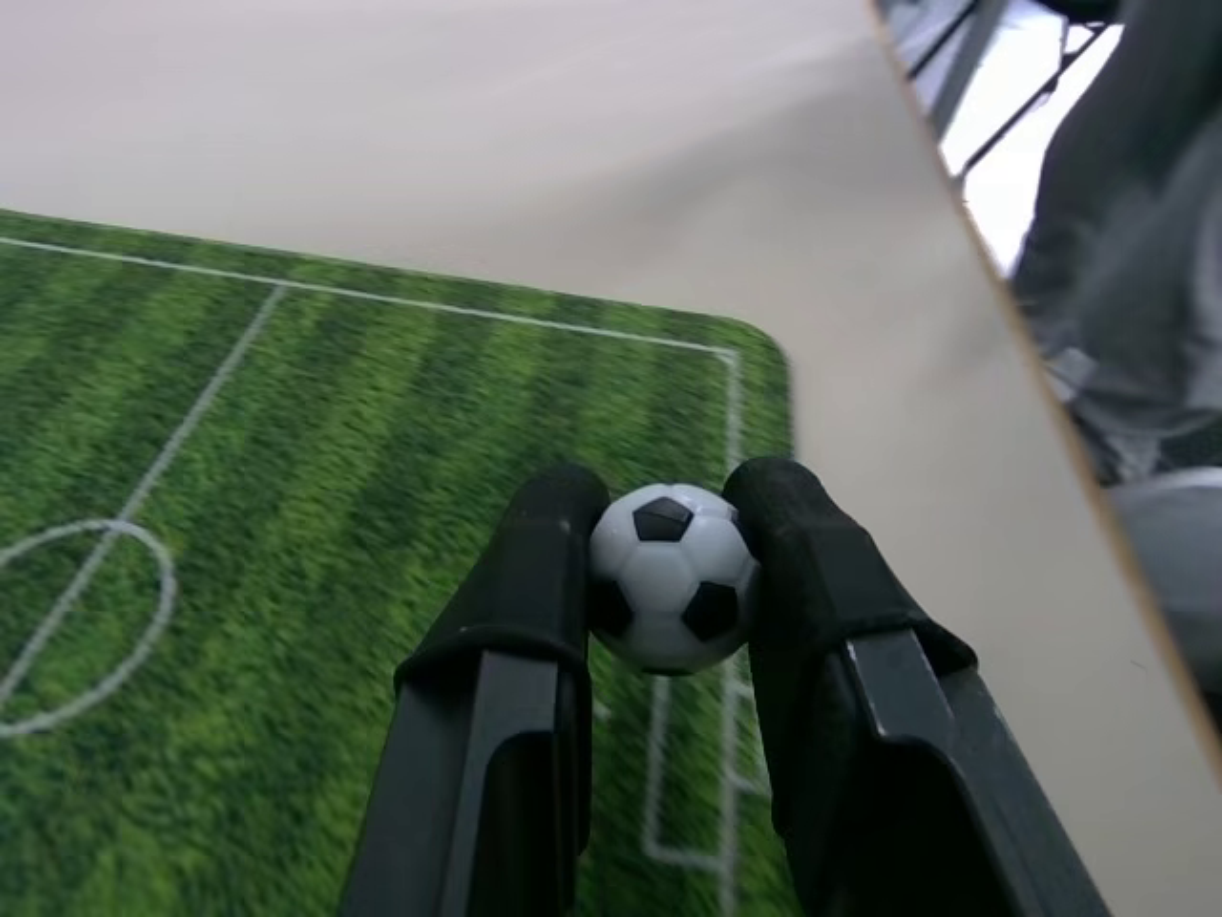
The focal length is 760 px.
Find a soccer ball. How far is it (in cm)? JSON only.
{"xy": [671, 575], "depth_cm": 8.0}
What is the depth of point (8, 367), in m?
0.18
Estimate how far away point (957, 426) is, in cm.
17.7
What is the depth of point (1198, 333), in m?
0.85
